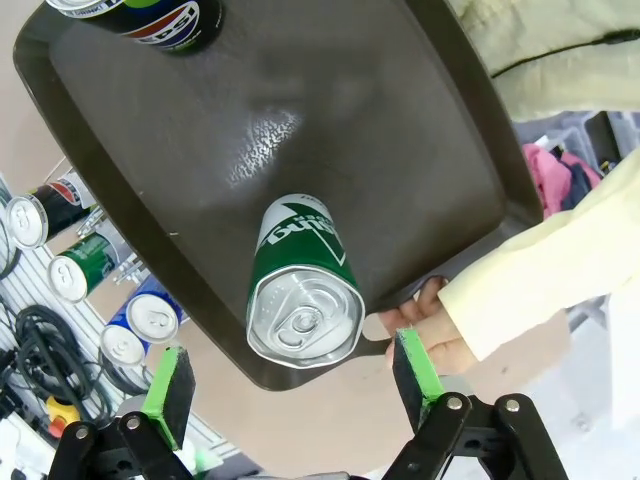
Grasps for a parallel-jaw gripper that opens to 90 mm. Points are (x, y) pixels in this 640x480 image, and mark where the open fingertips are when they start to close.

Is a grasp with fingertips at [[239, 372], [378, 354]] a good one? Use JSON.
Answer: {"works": false, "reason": "misses"}

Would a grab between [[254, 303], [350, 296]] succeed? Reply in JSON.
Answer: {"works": false, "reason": "too_narrow"}

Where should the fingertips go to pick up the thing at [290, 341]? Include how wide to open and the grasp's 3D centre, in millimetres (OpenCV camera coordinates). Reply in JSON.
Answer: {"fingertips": [[227, 296], [375, 282]], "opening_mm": 81, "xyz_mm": [-10, 22, 195]}

